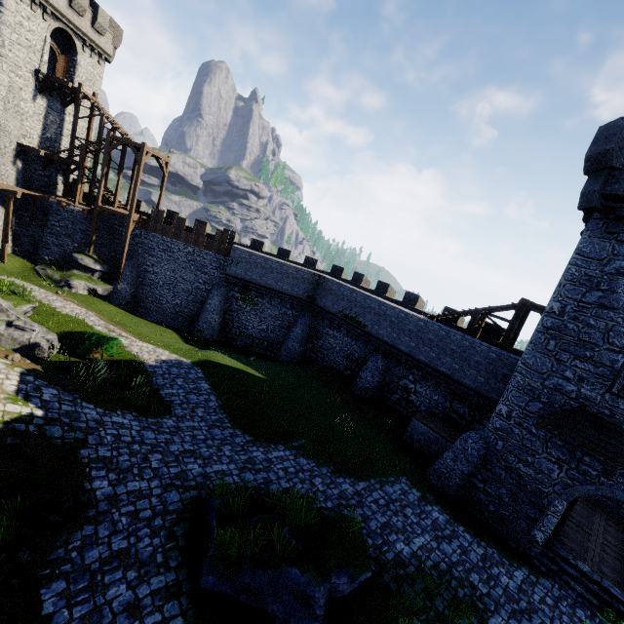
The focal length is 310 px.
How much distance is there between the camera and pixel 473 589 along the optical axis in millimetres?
10477

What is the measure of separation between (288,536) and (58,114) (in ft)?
126

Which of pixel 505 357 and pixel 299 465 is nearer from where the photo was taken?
pixel 299 465

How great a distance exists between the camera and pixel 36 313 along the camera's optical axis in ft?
58.8

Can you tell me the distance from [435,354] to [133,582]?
1744 centimetres

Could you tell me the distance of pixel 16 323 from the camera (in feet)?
39.5

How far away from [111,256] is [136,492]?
83.6 feet

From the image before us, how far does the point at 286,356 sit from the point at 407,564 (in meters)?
18.6

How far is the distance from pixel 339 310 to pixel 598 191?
16663 millimetres

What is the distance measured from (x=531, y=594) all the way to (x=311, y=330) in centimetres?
2069

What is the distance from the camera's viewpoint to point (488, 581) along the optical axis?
10.9 m

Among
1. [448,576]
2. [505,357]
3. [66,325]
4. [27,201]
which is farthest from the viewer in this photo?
[27,201]

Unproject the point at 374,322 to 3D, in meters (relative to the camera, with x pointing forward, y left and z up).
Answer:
(22.89, -4.61, -0.75)

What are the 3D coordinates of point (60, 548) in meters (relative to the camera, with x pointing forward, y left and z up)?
(7.54, 6.07, -5.71)

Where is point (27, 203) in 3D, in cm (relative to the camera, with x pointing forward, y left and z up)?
(2664, 2427, 928)

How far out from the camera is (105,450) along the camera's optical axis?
9.84m

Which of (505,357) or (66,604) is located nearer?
(66,604)

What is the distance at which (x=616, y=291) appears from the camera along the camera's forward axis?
460 inches

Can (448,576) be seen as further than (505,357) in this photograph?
No

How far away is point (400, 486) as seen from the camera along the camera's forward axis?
1394 centimetres

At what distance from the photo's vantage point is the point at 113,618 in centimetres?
673

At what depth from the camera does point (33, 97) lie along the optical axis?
84.5ft

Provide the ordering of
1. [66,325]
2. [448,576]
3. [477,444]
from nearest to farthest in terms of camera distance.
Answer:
[448,576] → [477,444] → [66,325]
